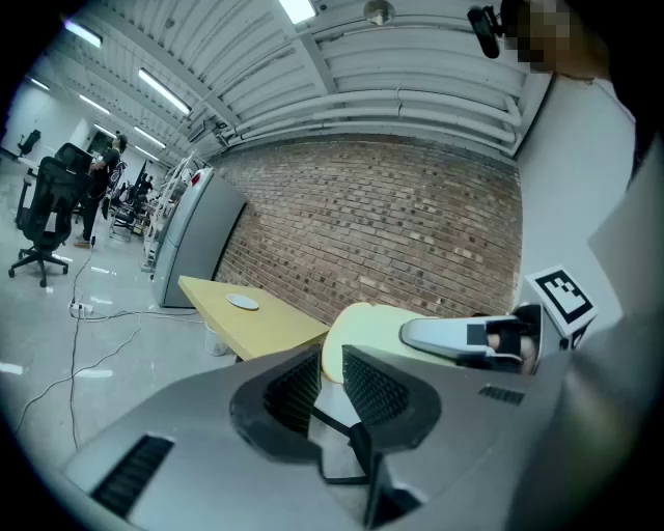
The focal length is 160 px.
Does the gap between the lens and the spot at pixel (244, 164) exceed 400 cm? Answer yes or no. no
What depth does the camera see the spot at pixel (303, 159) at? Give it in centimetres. I'd say 161.1 cm.
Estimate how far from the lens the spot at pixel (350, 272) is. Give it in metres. I'd say 1.137 m.
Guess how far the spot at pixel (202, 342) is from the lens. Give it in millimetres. About 669 mm from the camera.
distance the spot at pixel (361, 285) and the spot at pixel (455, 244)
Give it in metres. It comes to 0.732 m.
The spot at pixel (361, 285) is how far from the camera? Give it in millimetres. Roughly 1088 mm from the viewpoint.
